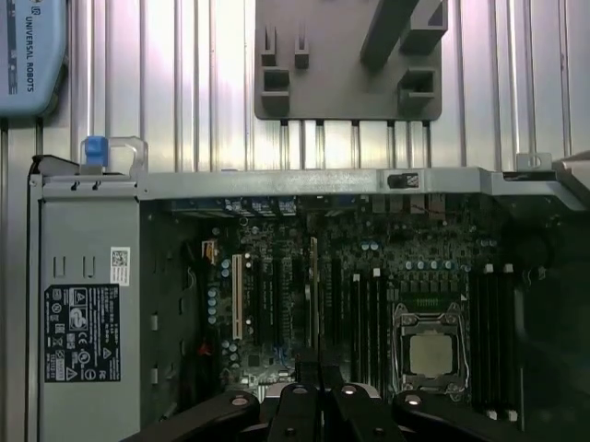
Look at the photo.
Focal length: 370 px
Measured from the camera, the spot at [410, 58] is 40 cm away.
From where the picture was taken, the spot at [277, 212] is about 33 cm away.
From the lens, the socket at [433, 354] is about 37 cm away.
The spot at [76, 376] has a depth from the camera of 24 cm.
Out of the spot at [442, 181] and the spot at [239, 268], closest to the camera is the spot at [442, 181].
